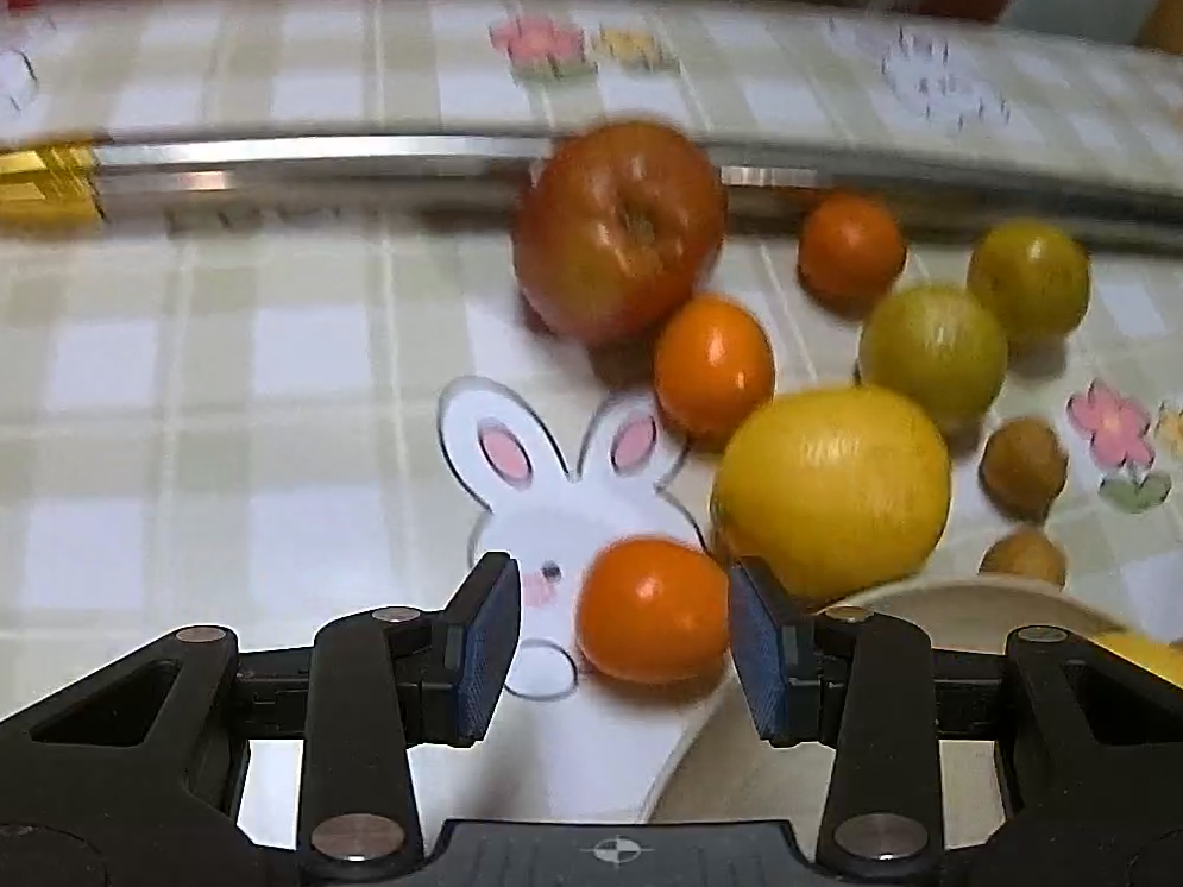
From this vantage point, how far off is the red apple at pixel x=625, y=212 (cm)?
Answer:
23.2 cm
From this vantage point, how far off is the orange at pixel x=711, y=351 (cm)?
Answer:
24.1 cm
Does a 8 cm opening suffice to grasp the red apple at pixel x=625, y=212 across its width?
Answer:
Yes
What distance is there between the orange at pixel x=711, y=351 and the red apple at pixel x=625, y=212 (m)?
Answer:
0.044 m
